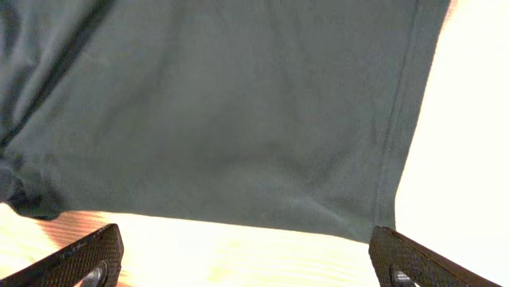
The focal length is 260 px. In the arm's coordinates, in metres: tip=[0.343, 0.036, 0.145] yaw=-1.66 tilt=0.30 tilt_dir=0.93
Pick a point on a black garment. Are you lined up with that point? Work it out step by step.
Black garment: at (211, 111)
Spot straight below the gripper: (295, 137)
Offset right in the image ≈ -0.084 m
Offset up in the image ≈ 0.020 m
Image right, in the arm's axes = (cos(yaw), sin(yaw)) = (cos(-1.66), sin(-1.66)) = (-0.089, -0.996)
Image up, in the arm's axes = (-sin(yaw), cos(yaw)) = (0.996, -0.089)
Move = offset right · image right + offset up · image up = -0.084 · (-0.089, -0.996) + 0.020 · (0.996, -0.089) = (0.027, 0.082) m
Goal = tip + move = (0.343, 0.036) + (0.027, 0.082) = (0.370, 0.118) m
Length of the move = √(0.027² + 0.082²) = 0.086 m
Lined up (within 0.02 m)? 0.086 ≥ 0.02, so no
